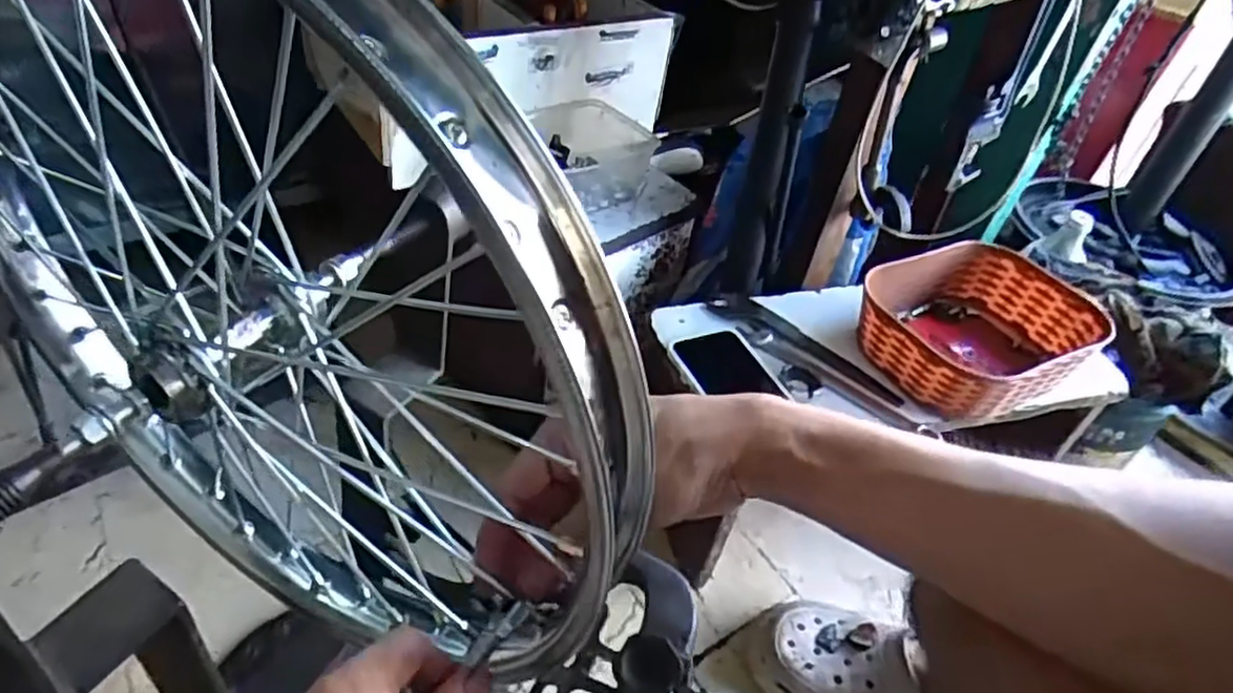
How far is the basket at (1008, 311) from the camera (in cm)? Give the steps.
Edges: (857, 329), (1115, 329)
Real size ≈ 25.4 cm
Size in pixels = 1115 − 857 = 258 px
Focal length ≈ 730 px
Depth = focal length × real size ÷ size in pixels = 730 × 25.4 ÷ 258 = 71.9 cm
